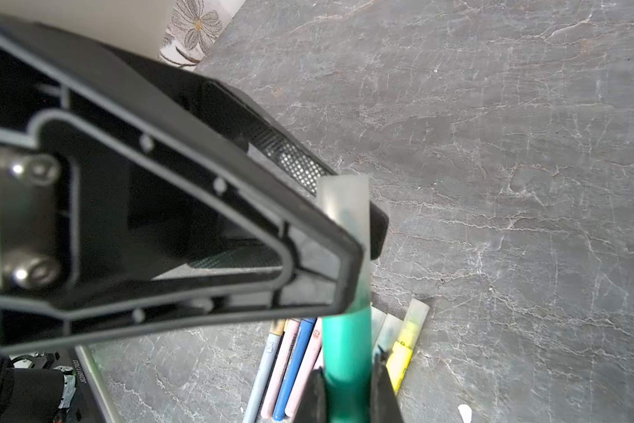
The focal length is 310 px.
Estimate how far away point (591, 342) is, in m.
0.21
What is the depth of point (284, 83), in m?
0.48
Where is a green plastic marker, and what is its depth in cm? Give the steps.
Location: (339, 369)
Endpoints: (322, 336), (370, 334)
Apparent span = √((370 − 322)² + (336 − 334)²) = 48 px
Real span ≈ 1.4 cm
Distance from the camera = focal length × real span / apparent span = 310 × 1.4 / 48 = 9.0 cm
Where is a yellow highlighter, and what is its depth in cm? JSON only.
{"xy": [417, 309], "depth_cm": 25.0}
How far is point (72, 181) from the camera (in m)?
0.07
